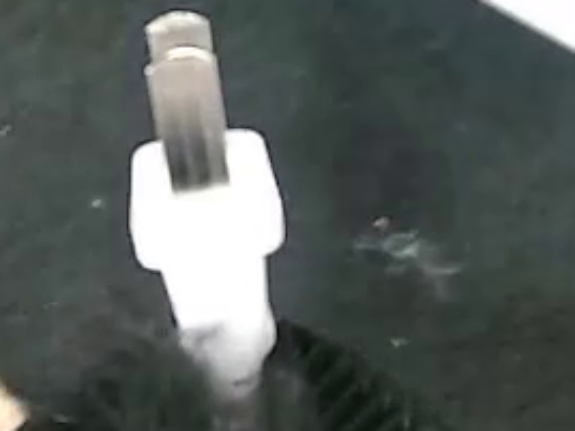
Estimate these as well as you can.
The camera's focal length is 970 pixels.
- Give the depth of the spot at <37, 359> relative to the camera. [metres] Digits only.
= 0.160
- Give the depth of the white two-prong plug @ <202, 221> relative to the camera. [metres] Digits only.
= 0.107
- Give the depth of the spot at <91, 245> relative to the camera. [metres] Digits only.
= 0.148
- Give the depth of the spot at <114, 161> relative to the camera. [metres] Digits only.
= 0.141
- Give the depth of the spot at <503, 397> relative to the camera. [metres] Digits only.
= 0.156
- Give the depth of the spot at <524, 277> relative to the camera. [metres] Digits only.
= 0.145
